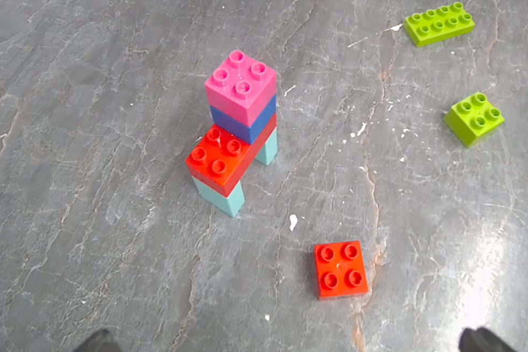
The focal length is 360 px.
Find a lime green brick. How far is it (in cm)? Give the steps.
Position in the image: (435, 25)
Edge pixels: (408, 33), (469, 14)
Span in the image = √((469 - 408)² + (33 - 14)²) = 64 px
True span ≈ 6.7 cm
Distance from the camera = focal length × true span / span in the image = 360 × 6.7 / 64 = 37.7 cm
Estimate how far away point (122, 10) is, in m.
0.380
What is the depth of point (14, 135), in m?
0.309
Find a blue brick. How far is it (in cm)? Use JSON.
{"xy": [247, 133], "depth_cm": 23.1}
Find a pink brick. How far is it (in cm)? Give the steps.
Position in the image: (243, 82)
Edge pixels: (215, 71), (268, 103)
Span in the image = √((268 - 215)² + (103 - 71)²) = 62 px
True span ≈ 3.6 cm
Distance from the camera = focal length × true span / span in the image = 360 × 3.6 / 62 = 20.9 cm
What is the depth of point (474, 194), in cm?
29.0
